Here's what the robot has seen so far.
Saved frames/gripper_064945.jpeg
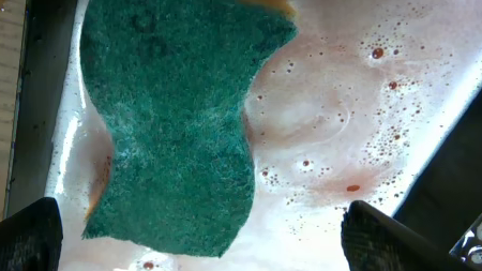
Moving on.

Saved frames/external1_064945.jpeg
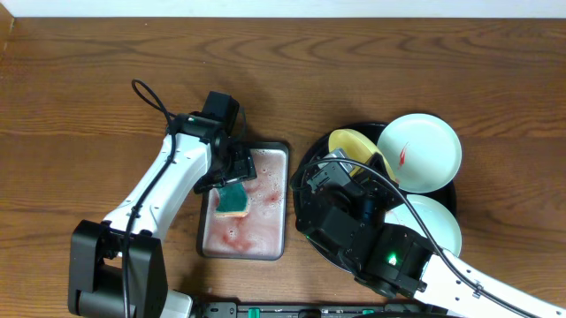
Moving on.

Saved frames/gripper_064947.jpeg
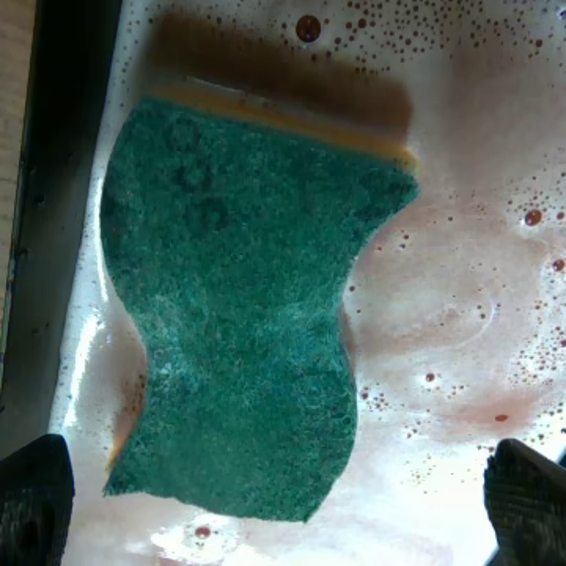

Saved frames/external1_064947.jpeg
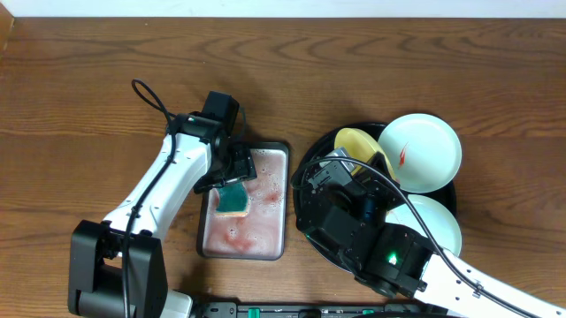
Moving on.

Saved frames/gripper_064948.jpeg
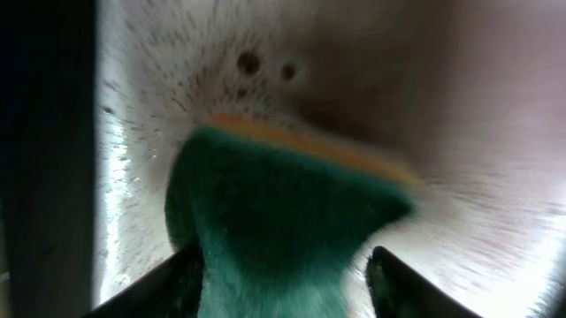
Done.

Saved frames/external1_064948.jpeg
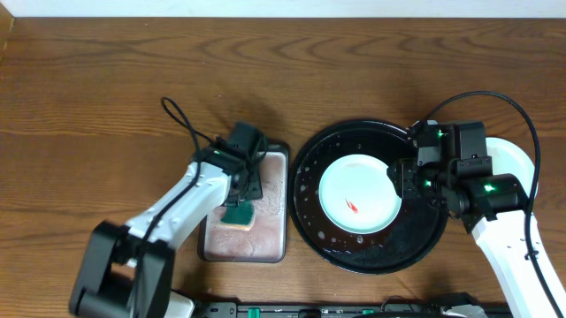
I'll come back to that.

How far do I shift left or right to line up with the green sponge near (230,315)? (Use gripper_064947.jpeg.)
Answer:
Left: 1.2 centimetres.
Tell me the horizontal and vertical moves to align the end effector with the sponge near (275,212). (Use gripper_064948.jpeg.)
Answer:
Left: 0.2 centimetres; up: 1.9 centimetres.
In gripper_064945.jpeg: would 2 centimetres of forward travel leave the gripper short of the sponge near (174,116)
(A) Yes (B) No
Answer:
(A) Yes
